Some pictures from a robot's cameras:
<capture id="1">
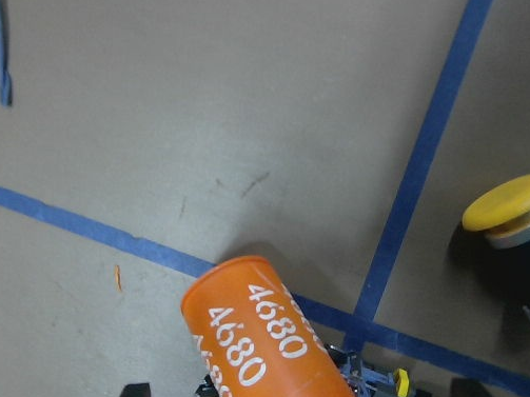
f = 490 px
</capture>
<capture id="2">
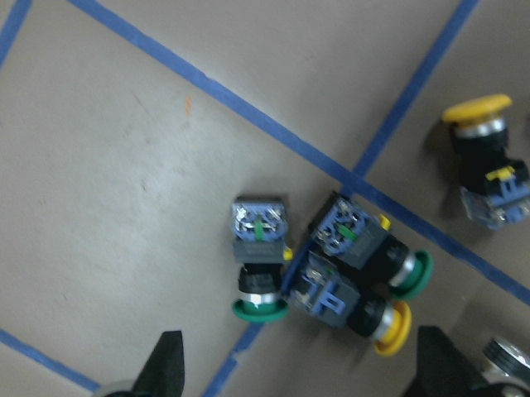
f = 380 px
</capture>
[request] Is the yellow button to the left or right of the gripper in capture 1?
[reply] Right
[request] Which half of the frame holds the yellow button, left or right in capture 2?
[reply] Right
